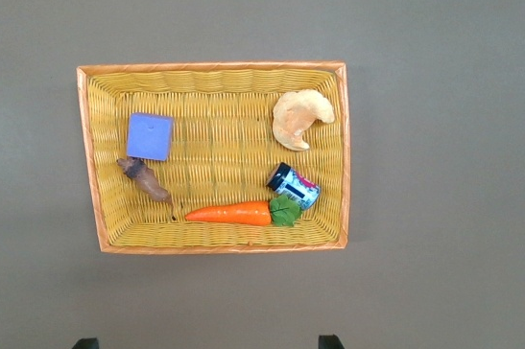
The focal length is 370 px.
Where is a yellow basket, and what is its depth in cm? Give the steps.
Position in the image: (226, 151)
Edge pixels: (87, 160), (350, 155)
Size in the image = √((350 − 87)² + (160 − 155)²) = 263 px
Real size ≈ 37.4 cm
Distance from the camera = focal length × real size ÷ size in the image = 370 × 37.4 ÷ 263 = 52.6 cm
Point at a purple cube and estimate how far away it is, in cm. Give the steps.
Position in the image: (149, 142)
Edge pixels: (146, 158), (152, 114)
Size in the image = √((152 − 146)² + (158 − 114)²) = 44 px
Real size ≈ 6.4 cm
Distance from the camera = focal length × real size ÷ size in the image = 370 × 6.4 ÷ 44 = 53.8 cm
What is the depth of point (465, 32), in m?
0.545
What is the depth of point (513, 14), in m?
0.539
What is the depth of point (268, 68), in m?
0.496
